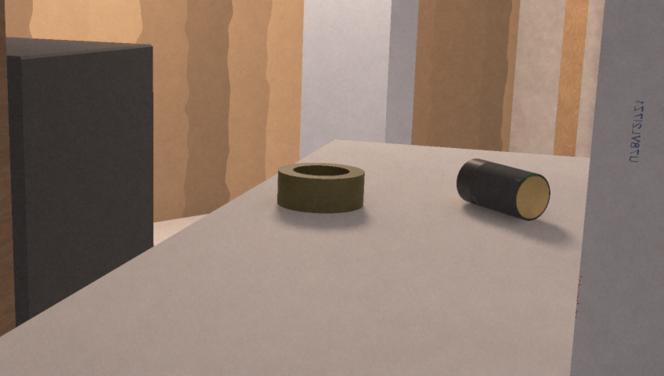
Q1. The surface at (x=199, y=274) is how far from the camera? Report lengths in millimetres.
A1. 384 millimeters

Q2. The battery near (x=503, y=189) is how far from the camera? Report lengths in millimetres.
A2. 499 millimeters

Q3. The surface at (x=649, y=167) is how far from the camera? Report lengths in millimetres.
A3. 232 millimeters

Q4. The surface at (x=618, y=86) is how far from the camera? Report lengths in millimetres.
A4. 232 millimeters

